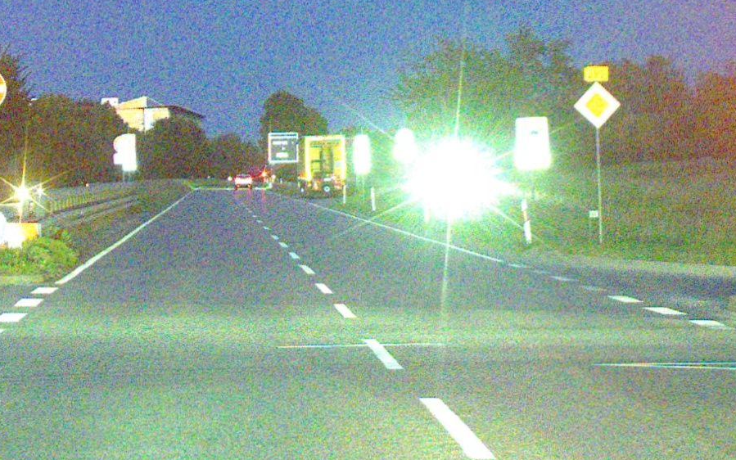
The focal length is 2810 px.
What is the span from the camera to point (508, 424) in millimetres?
17064

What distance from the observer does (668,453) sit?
15285 millimetres

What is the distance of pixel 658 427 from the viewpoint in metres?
16.9

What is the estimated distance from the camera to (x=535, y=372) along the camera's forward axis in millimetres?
21347

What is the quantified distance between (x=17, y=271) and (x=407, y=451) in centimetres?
2288

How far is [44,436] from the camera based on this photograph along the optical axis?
16.1 metres

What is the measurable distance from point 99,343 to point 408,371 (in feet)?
15.5

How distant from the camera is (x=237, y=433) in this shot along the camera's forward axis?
643 inches

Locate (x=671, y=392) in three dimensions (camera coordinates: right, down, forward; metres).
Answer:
(2.10, 1.12, 19.57)

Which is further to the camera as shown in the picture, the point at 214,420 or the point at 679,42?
the point at 679,42

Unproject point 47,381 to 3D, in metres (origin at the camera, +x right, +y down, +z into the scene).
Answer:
(-2.34, 1.09, 20.36)

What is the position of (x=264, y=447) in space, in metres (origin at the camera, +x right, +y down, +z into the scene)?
(-0.58, 1.20, 15.50)

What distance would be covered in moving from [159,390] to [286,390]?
0.89 m

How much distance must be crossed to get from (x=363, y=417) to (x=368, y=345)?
7.37 metres

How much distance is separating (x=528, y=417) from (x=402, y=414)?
2.59ft

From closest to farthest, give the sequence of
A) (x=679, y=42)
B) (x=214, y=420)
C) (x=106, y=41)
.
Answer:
(x=214, y=420), (x=106, y=41), (x=679, y=42)

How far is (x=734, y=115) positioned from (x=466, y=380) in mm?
30230

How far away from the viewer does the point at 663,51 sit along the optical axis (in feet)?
164

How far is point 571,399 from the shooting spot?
1898cm

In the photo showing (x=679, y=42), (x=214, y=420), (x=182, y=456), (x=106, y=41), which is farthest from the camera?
(x=679, y=42)

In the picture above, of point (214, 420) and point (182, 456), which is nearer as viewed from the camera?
point (182, 456)

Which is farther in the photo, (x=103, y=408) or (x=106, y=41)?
(x=106, y=41)

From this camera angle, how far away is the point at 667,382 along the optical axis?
2044cm
